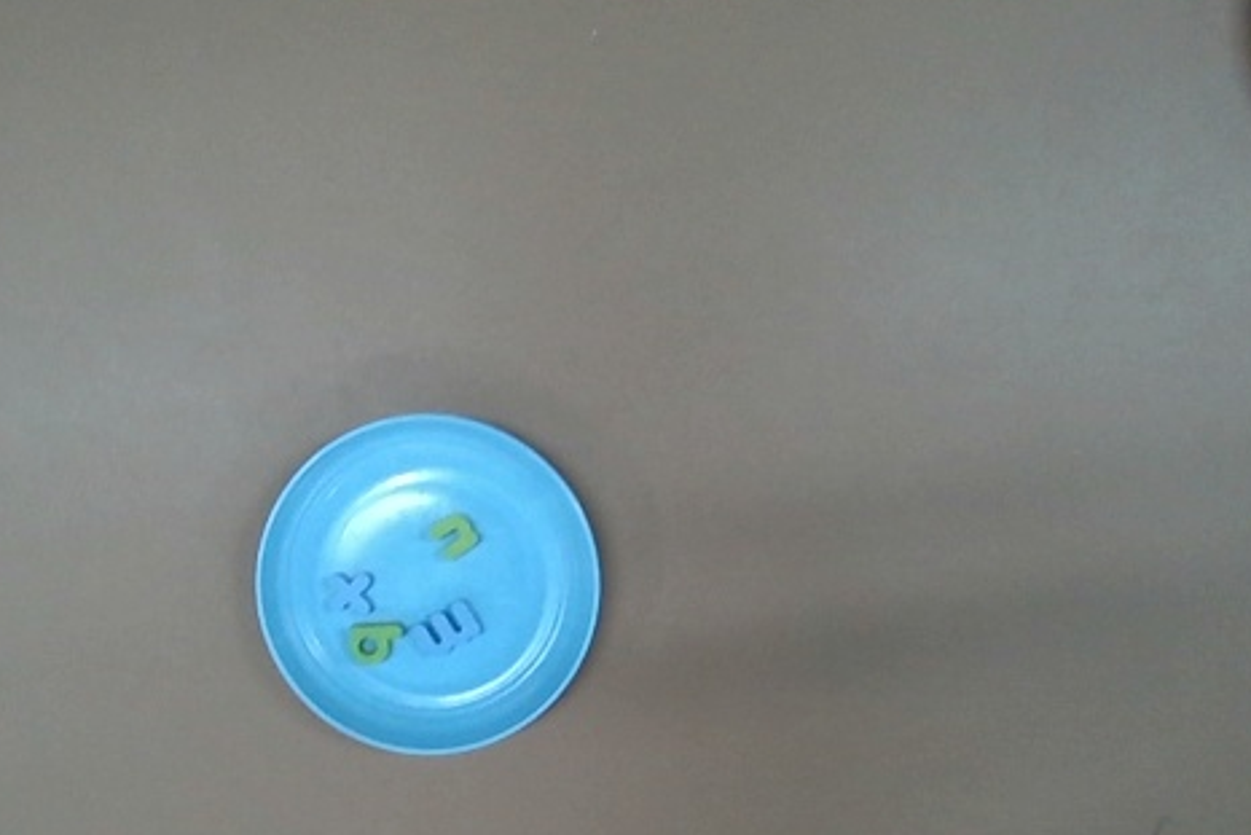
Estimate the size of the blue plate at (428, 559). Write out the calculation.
True size ≈ 19.9 cm
Edges: (259, 583), (599, 583)
Size in pixels = 599 − 259 = 340 px
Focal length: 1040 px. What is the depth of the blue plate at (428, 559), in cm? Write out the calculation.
Distance from the camera = focal length × true size ÷ size in pixels = 1040 × 19.9 ÷ 340 = 60.9 cm
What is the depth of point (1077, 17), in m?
0.595
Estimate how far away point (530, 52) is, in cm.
59.1
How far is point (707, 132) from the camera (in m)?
0.599
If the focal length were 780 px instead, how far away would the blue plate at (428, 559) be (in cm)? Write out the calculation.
Distance from the camera = focal length × true size ÷ size in pixels = 780 × 19.9 ÷ 340 = 45.7 cm
